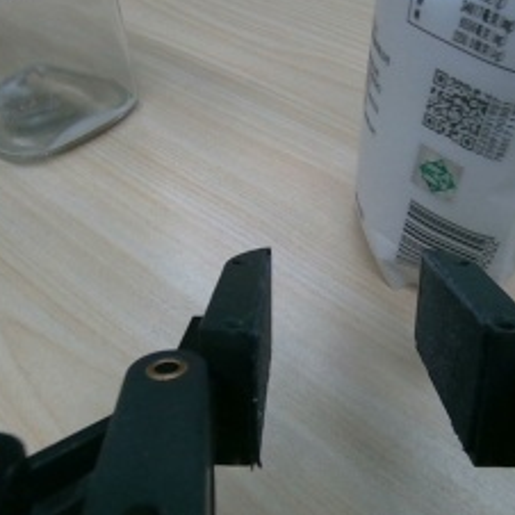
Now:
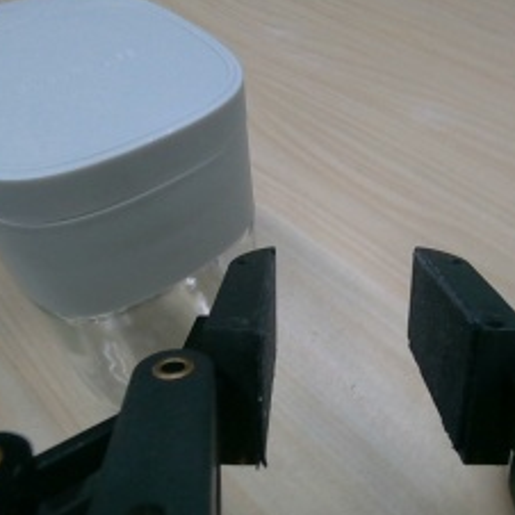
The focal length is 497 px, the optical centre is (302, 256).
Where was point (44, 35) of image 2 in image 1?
out of view
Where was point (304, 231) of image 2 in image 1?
[178, 66]
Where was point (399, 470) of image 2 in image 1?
[260, 218]
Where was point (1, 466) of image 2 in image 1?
on the gripper
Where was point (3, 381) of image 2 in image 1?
out of view
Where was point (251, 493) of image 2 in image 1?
[120, 244]
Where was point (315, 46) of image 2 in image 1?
out of view
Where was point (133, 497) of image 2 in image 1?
on the gripper
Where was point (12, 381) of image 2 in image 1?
out of view
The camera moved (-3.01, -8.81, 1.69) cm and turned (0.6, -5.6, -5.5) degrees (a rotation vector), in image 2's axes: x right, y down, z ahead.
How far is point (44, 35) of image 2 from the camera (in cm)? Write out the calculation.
In image 1: out of view, so can't triangulate
Depth by eye ≈ 13.4 cm
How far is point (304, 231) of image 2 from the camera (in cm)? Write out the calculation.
In image 1: (178, 66)
Lens distortion: small
Without the rotation = (178, 66) rotated by (-0.6, 5.6, 5.5) degrees = (247, 67)
Disparity in y = 67 - 231 = -164 px
Pixels from centre = 67 - 256 = -189 px
Depth = (focal length · move down - pixels from centre · move ahead) / disparity = (497 · (-8.81) - (-189) · 1.69) / (-164) = (-4378.57 - (-319.41)) / (-164) = -4059.16 / (-164) = 24.8 cm
